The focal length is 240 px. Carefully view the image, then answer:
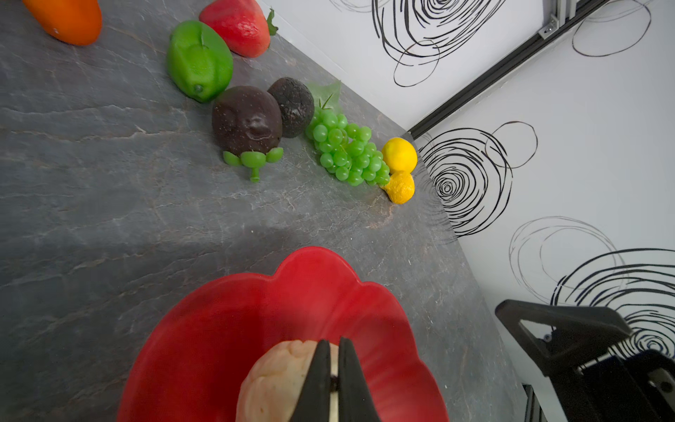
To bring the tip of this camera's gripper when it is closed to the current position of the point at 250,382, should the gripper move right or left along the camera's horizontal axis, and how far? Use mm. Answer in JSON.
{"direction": "left", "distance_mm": 40}

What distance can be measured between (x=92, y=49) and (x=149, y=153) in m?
0.08

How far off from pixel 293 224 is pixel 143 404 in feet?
0.55

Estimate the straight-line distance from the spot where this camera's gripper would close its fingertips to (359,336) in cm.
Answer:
13.6

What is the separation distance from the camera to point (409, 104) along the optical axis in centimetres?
70.6

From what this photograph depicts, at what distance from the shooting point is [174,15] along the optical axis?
24.7 centimetres

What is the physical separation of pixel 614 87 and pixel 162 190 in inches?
34.04

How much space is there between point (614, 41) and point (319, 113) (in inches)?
28.81

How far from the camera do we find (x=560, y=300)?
55.3 cm

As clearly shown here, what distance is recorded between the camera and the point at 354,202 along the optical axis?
0.35 meters

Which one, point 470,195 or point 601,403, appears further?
point 470,195

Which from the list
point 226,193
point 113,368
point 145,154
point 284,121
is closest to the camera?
point 113,368

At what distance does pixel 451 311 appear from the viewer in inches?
17.02

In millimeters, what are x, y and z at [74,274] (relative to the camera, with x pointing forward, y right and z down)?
(122, -136, 29)

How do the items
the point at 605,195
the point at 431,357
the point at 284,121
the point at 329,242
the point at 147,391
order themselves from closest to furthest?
the point at 147,391 < the point at 284,121 < the point at 329,242 < the point at 431,357 < the point at 605,195

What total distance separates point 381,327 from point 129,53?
30.9 cm

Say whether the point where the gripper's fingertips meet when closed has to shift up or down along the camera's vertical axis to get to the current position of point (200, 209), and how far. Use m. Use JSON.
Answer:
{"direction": "up", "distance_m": 0.055}

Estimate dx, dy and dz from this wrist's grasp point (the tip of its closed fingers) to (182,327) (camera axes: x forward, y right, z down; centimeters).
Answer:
(1.3, -6.9, -0.3)

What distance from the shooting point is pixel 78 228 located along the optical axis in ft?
0.43

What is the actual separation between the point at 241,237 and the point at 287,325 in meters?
0.08

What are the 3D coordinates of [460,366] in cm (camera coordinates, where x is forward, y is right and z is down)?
(37.3, 19.7, 22.5)

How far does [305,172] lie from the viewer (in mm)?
296

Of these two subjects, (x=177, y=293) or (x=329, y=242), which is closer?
(x=177, y=293)

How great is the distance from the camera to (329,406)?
6.3cm

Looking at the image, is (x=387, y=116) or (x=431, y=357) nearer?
(x=431, y=357)

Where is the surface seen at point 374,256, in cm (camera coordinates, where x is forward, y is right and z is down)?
(32.9, 5.5, 5.5)

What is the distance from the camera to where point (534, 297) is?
585 mm
